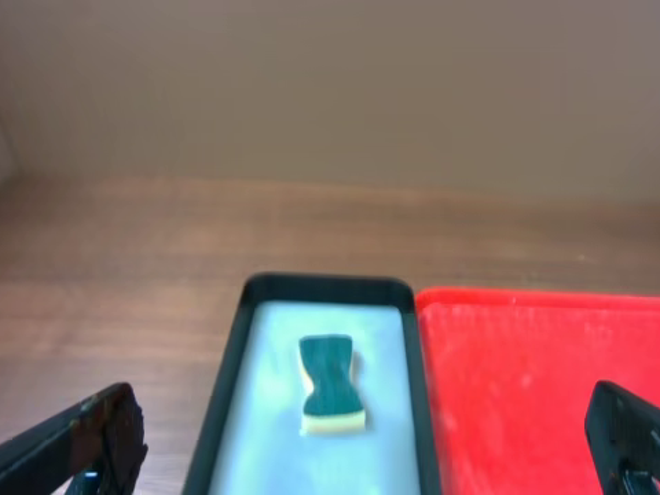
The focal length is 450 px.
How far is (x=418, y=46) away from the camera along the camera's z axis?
2.005 feet

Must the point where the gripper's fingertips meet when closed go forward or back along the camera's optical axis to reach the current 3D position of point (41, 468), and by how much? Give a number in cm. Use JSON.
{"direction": "back", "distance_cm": 2.4}

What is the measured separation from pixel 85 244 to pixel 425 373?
473 millimetres

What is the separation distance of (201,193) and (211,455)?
1.493 feet

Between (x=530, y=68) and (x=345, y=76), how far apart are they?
10.45 inches

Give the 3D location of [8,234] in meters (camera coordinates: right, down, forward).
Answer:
(-0.432, -0.018, 0.632)

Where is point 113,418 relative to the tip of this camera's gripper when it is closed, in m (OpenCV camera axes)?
(-0.048, -0.001, -0.006)

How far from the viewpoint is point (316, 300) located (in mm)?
522

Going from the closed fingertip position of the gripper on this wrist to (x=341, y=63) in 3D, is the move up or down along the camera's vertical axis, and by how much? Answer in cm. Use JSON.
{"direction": "up", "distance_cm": 29.5}

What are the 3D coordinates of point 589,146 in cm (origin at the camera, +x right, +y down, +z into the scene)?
(41.7, -16.3, 68.5)

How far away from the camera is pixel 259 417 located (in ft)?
1.342

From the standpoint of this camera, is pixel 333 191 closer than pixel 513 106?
No

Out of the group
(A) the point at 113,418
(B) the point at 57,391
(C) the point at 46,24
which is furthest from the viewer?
(C) the point at 46,24

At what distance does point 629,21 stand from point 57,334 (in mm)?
805

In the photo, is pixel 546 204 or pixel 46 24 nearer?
pixel 46 24

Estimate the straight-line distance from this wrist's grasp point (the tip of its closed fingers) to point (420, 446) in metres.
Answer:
0.320

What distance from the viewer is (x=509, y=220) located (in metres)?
0.677

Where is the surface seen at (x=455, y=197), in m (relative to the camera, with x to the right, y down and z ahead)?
(0.211, -0.084, 0.732)

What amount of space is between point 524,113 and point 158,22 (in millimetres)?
538

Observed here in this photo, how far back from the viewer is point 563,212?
0.702m

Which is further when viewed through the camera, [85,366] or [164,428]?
[85,366]

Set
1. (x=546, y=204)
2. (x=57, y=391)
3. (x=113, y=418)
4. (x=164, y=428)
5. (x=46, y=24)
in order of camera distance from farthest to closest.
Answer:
(x=546, y=204) > (x=46, y=24) > (x=57, y=391) > (x=164, y=428) > (x=113, y=418)

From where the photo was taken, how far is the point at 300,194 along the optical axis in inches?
28.78

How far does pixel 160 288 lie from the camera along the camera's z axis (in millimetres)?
550

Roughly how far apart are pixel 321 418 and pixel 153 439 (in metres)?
0.145

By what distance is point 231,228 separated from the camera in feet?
2.131

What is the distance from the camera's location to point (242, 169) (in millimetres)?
748
